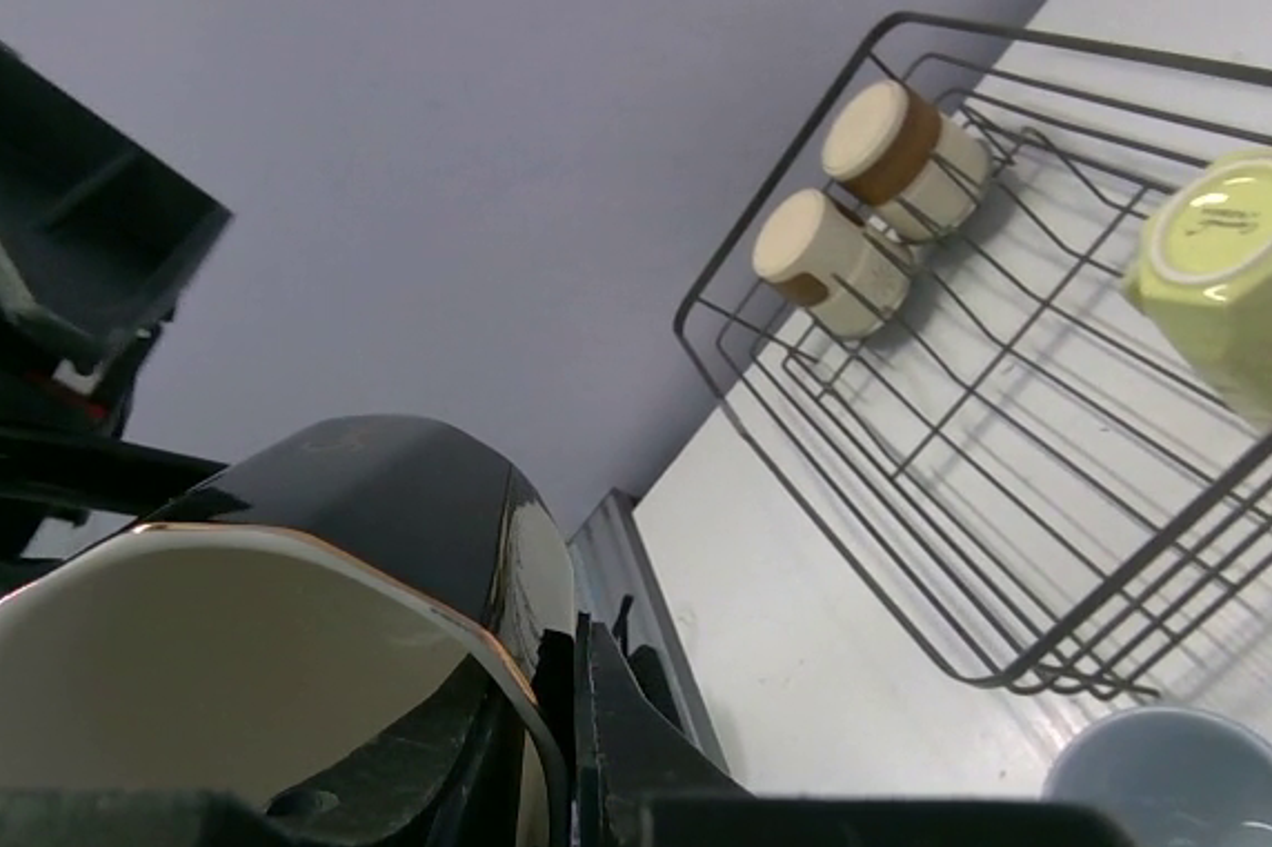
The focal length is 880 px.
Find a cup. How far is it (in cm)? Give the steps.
Pixel: (908, 161)
Edge pixels: (844, 111), (971, 212)
Span in the image = √((971 − 844)² + (212 − 111)²) = 162 px
Real span ≈ 10.4 cm
Depth = focal length × real span / span in the image = 880 × 10.4 / 162 = 56.5 cm
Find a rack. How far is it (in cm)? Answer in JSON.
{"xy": [1017, 465], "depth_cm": 49.9}
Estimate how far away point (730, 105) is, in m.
0.655
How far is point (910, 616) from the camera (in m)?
0.525
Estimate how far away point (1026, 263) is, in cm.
54.4
